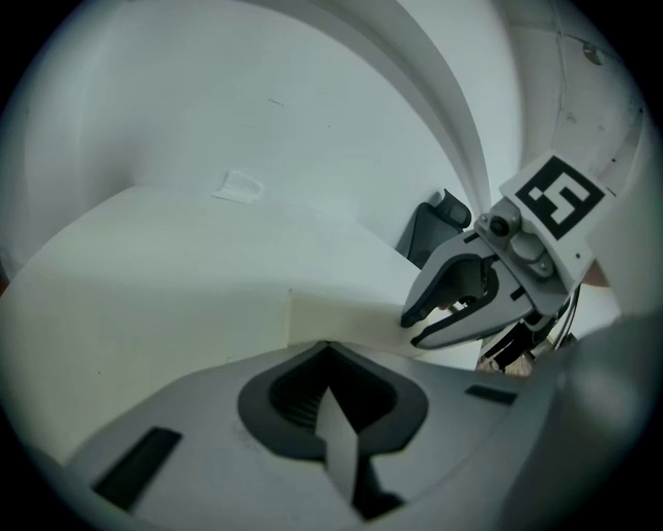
[INFO] less depth (the spot at 407,144 vs the spot at 427,306): The spot at 427,306
[INFO] the spot at 384,283 range from camera: 0.288 meters
[INFO] measured depth of the spot at 267,307: 0.145 meters
[INFO] depth of the spot at 205,199: 0.294 meters
[INFO] farther from camera (the spot at 427,210 vs the spot at 242,253): The spot at 427,210
[INFO] the spot at 384,283–the spot at 205,199 distance: 0.441 meters
